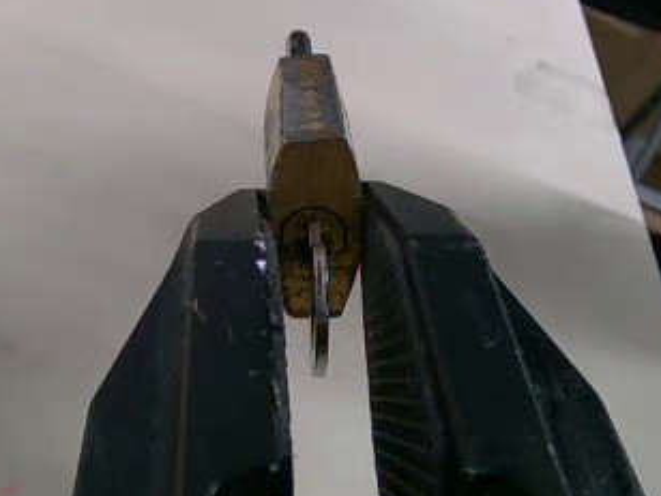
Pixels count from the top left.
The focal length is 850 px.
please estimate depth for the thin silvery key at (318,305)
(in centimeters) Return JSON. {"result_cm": 9.5}
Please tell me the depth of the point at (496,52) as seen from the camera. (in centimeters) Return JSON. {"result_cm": 48.1}
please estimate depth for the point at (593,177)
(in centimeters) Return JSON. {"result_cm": 40.3}
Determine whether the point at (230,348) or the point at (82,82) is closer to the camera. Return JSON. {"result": "point at (230,348)"}
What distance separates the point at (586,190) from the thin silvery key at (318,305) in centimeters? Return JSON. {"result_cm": 31.9}
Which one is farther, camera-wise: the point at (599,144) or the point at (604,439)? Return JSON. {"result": "point at (599,144)"}
